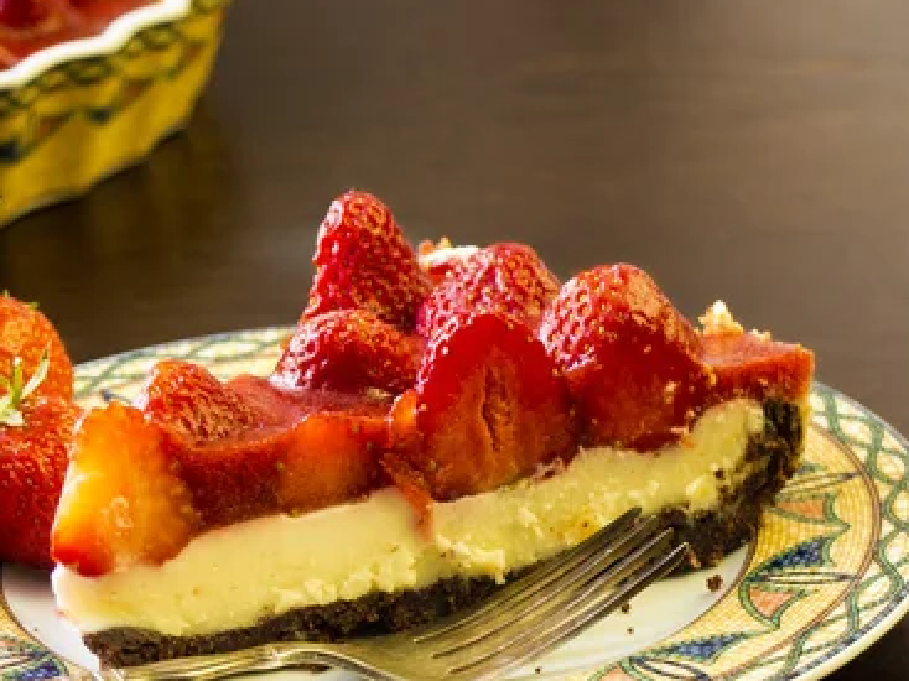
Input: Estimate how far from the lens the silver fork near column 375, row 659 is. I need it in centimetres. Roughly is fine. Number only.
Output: 58
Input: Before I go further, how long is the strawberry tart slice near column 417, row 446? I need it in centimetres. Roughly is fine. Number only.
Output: 14
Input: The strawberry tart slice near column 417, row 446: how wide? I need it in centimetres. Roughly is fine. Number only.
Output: 7
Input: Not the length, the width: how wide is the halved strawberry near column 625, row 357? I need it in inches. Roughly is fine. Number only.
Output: 1
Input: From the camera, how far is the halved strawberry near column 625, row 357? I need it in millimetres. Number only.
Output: 611
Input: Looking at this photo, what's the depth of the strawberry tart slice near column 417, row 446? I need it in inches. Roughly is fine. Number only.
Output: 24
